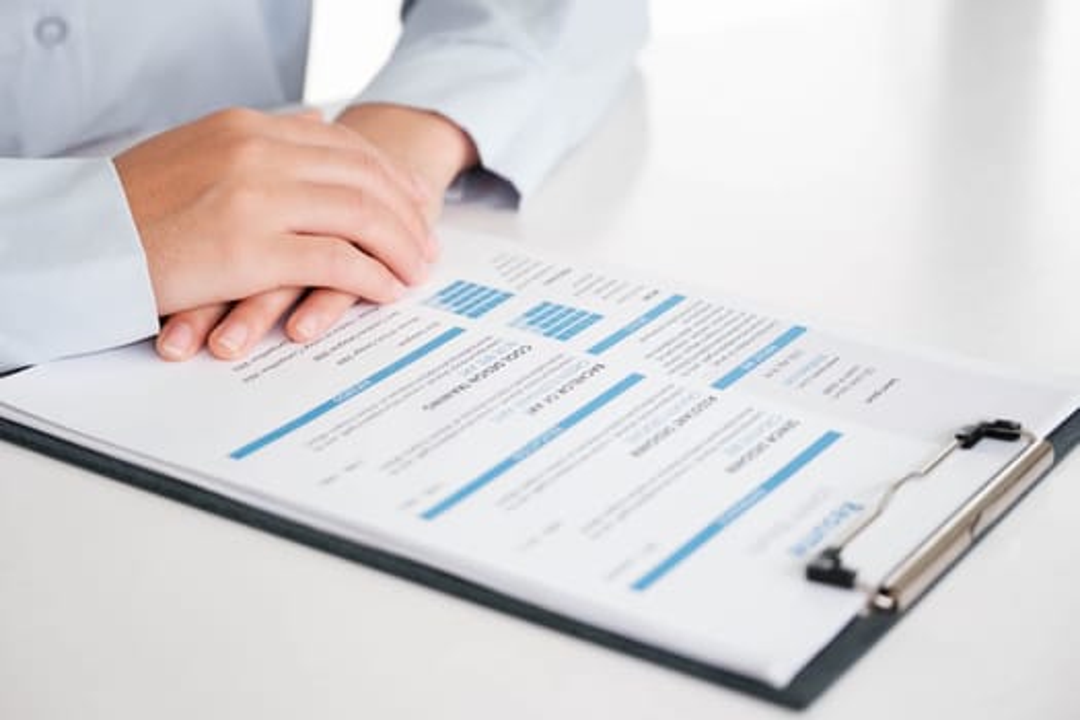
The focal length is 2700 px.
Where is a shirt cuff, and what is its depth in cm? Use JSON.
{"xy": [472, 99], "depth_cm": 146.7}
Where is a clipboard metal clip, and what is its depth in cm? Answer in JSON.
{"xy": [949, 529], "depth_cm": 105.1}
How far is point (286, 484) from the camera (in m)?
1.104
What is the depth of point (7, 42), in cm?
150.1
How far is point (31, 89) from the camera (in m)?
1.521
